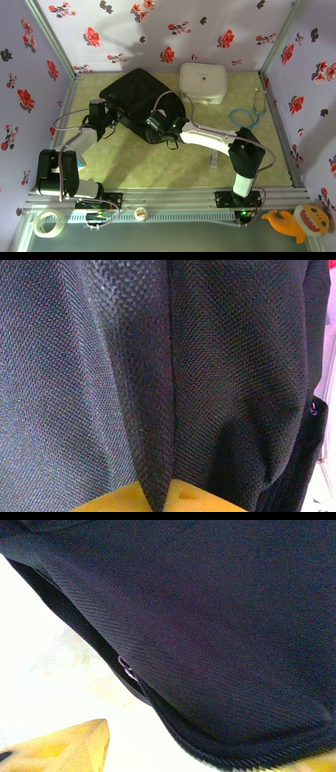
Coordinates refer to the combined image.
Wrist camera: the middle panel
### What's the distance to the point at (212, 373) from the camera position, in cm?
Depth: 9.2 centimeters.

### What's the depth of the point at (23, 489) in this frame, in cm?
Somewhere near 11.0 centimeters.

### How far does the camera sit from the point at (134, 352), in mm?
The depth is 64 millimeters.

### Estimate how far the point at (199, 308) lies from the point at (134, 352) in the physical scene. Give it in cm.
approx 3.0 centimeters

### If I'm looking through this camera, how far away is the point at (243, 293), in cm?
It's roughly 8.4 centimeters from the lens.

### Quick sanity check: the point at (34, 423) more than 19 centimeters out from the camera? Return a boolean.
False

